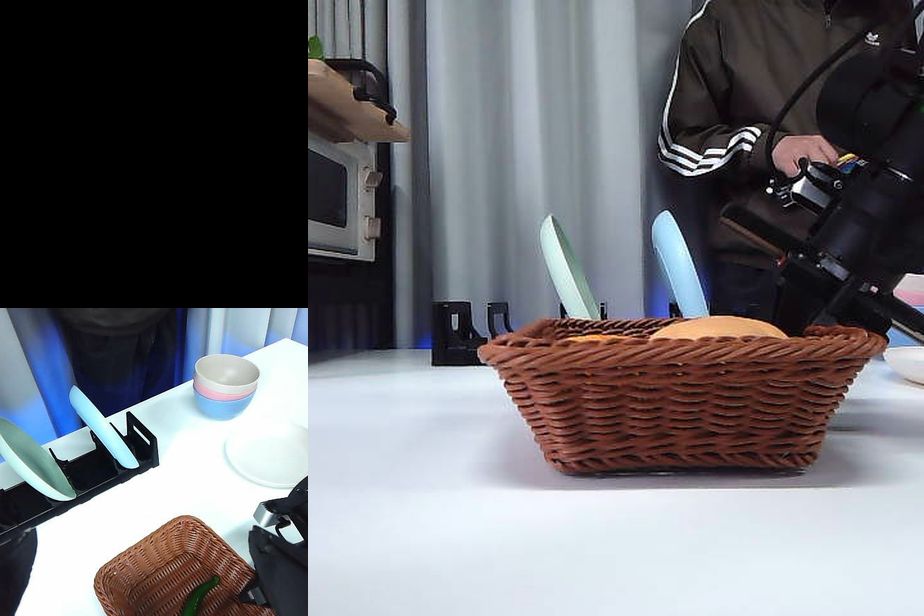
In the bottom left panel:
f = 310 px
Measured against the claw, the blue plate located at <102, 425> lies left.
